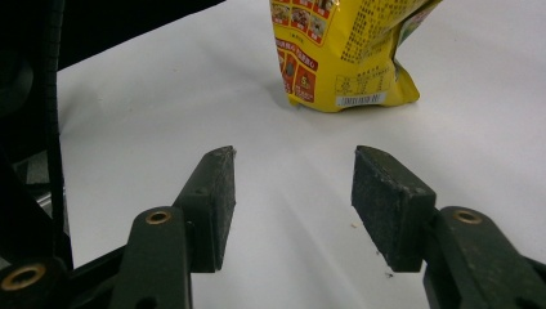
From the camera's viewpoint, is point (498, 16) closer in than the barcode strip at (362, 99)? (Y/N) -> N.
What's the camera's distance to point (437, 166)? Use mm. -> 174
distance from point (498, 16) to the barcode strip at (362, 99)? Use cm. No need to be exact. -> 18
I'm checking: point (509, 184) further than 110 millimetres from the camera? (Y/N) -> Y.
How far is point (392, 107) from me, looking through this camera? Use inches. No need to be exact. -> 8
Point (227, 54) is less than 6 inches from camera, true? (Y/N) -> N.
